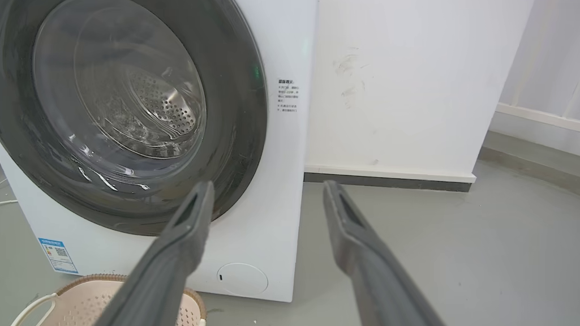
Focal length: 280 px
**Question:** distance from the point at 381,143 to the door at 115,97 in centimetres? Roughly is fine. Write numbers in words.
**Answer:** Ninety centimetres.

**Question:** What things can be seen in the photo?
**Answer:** Washing machine, basket, white panel, grey floor, gripper fingers

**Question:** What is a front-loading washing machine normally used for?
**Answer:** It is used for washing clothes and other laundry.

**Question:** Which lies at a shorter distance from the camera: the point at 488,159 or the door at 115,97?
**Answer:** The door at 115,97.

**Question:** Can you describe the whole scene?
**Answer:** A white front-loading machine with a dark-rimmed round door stands on a grey floor, with a light-coloured basket in front of it. A plain white panel is to its right, and two gripper fingers reach in from the bottom of the view.

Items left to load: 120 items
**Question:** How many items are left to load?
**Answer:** There are 120 items left to load.

